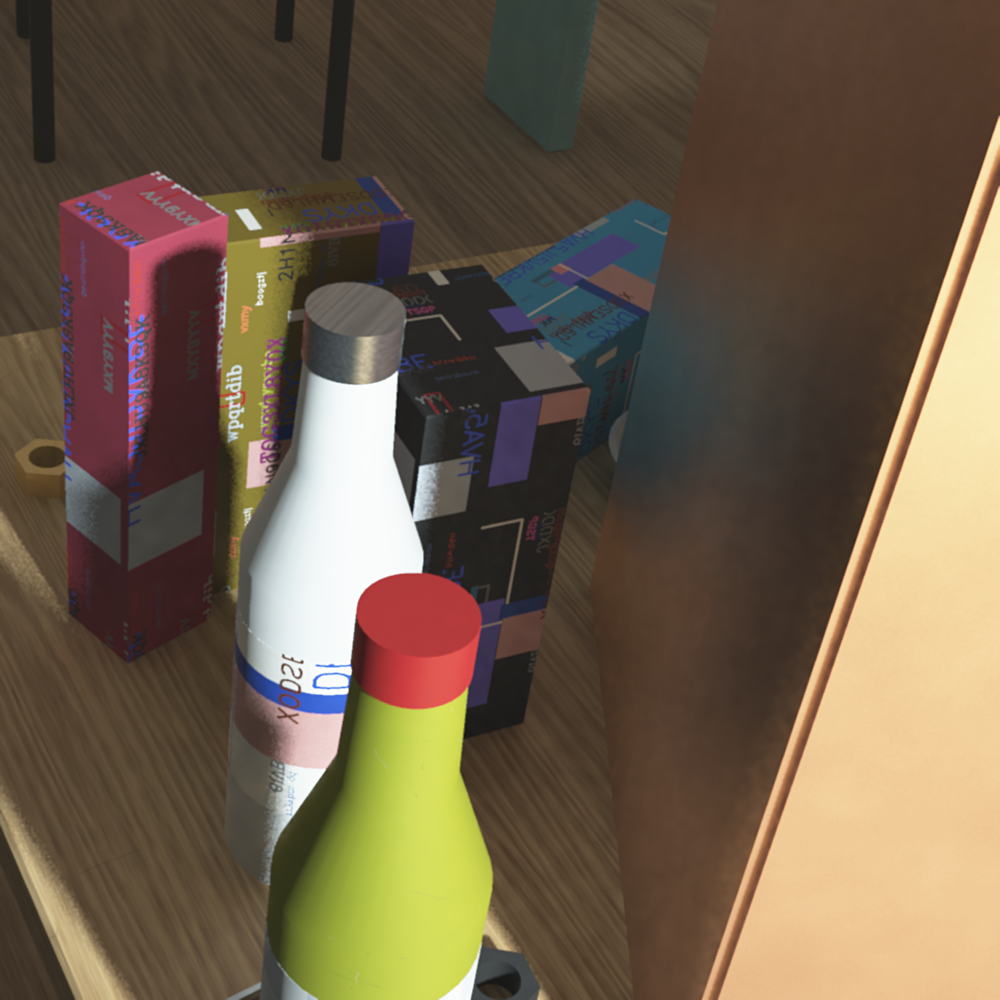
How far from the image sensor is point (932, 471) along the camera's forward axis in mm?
393

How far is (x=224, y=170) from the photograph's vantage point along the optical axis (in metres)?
2.309

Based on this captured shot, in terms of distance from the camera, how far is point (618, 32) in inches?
112.38

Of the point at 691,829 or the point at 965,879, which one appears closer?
the point at 965,879

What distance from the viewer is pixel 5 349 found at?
2.867ft

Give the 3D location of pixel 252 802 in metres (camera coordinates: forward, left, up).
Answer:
(0.613, 0.087, -0.107)

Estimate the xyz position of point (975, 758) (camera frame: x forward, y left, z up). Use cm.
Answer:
(45.2, -12.4, -6.7)

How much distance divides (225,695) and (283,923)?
255 mm

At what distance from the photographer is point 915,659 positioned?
0.429 metres

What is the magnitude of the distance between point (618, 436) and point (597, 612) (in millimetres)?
116

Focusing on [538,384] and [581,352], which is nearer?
[538,384]

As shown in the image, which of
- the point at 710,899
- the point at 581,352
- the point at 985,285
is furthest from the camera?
the point at 581,352

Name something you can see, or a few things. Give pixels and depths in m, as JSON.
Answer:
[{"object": "nut", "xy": [41, 468], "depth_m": 0.782}, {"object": "bottle", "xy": [388, 818], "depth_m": 0.434}]

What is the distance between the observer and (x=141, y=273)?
60.2cm

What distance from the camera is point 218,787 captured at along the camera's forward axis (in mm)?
666

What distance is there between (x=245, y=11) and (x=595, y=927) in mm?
2318

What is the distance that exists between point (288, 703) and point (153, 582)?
0.468 feet

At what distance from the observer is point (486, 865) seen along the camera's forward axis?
467mm
